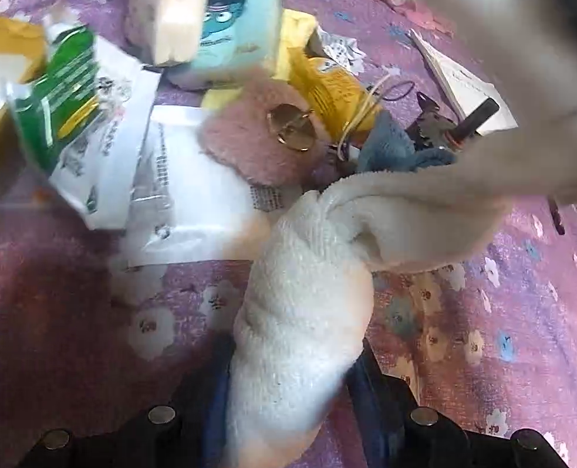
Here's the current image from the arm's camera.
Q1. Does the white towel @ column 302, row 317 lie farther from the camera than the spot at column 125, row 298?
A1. no

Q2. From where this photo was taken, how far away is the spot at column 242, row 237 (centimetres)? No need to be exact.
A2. 15 centimetres, roughly.

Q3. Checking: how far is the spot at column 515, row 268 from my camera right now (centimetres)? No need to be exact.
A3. 25 centimetres, roughly.

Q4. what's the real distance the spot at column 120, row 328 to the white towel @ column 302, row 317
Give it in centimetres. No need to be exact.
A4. Best guess: 6 centimetres.

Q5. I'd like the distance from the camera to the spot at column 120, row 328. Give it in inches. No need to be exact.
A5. 4 inches or so.

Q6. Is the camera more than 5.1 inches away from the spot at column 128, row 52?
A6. yes

